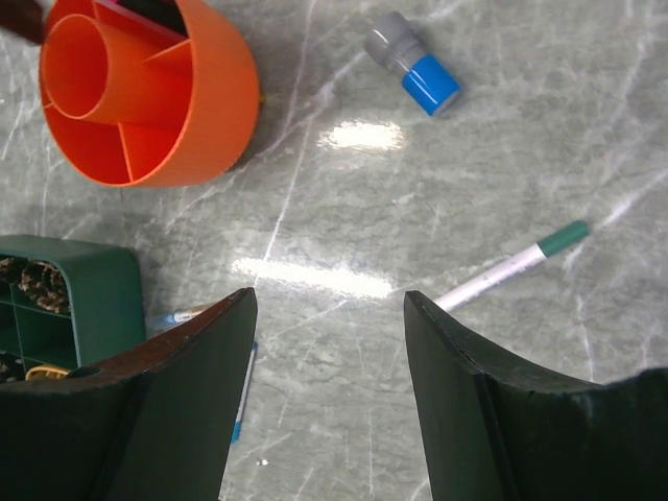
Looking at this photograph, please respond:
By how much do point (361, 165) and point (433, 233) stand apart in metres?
0.077

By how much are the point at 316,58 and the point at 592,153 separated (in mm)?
209

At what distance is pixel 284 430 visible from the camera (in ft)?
1.325

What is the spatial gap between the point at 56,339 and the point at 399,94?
0.454 m

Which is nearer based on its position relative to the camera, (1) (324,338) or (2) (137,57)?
(2) (137,57)

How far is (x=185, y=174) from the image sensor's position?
0.301 meters

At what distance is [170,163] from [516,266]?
0.246 meters

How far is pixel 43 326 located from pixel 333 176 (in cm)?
37.2

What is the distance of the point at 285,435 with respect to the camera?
0.405m

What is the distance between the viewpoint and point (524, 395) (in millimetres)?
54

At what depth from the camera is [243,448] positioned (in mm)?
430

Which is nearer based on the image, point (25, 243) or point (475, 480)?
point (475, 480)

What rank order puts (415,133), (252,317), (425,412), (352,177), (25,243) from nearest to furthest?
(425,412) < (252,317) < (415,133) < (352,177) < (25,243)

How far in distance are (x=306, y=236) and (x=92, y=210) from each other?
26.3 cm

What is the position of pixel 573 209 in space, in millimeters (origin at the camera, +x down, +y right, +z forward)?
(-26, 155, 273)

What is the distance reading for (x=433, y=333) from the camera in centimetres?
10.0

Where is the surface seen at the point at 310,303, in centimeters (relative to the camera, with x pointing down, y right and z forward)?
(4.9, -2.8, 36.4)

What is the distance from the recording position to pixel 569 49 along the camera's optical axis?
0.257 meters

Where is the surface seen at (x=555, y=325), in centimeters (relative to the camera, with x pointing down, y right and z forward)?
(5.5, 15.3, 29.1)

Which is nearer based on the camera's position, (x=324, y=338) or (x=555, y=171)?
(x=555, y=171)

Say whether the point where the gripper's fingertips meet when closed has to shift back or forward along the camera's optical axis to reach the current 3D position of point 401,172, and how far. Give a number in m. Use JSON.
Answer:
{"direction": "forward", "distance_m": 0.162}

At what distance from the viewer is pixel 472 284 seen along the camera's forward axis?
29.9 centimetres

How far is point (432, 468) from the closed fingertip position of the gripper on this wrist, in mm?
66

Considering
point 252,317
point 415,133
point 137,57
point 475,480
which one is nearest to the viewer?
point 475,480

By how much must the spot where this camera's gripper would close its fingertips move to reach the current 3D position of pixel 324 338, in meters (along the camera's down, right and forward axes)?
(0.062, -0.010, 0.217)

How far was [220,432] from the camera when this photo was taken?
0.110 meters

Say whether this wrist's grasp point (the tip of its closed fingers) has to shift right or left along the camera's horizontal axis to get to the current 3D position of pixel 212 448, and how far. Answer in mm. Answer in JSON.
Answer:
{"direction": "left", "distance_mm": 27}
